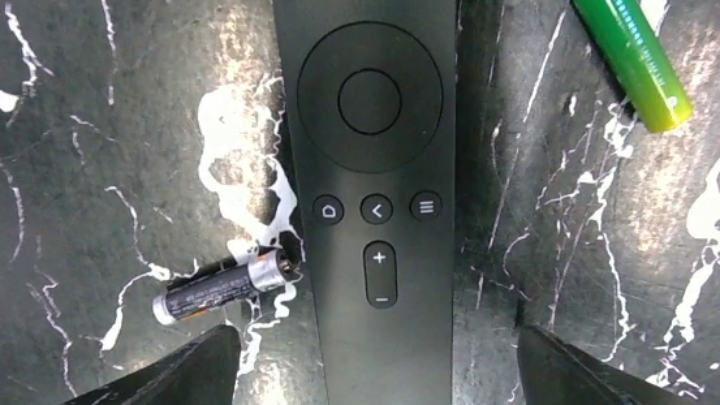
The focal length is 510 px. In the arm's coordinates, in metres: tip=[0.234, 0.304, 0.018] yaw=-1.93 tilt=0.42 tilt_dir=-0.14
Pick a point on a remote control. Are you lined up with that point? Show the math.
Remote control: pixel (365, 25)
Going straight down, the gripper lands at: (380, 341)
Gap right in the picture ~ -0.001 m
Gap up in the picture ~ 0.083 m
Picture right, in the arm's axes = (cos(yaw), sin(yaw)) = (cos(-1.93), sin(-1.93)) = (-0.352, -0.936)
Picture up, in the arm's axes = (-sin(yaw), cos(yaw)) = (0.936, -0.352)
Move = gap right * picture right + gap up * picture up = -0.001 * (-0.352, -0.936) + 0.083 * (0.936, -0.352) = (0.078, -0.028) m
Target = tip + move = (0.234, 0.304) + (0.078, -0.028) = (0.312, 0.276) m
Length of the move = sqrt(0.078**2 + (-0.028)**2) = 0.083 m
Lined up (within 0.02 m)? 0.083 >= 0.02, so no
